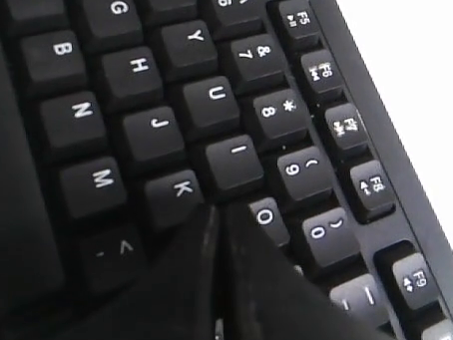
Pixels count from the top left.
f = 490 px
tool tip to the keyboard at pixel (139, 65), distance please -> Around 2.3 inches.
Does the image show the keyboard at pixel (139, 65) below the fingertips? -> No.
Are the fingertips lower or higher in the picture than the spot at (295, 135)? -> Lower.
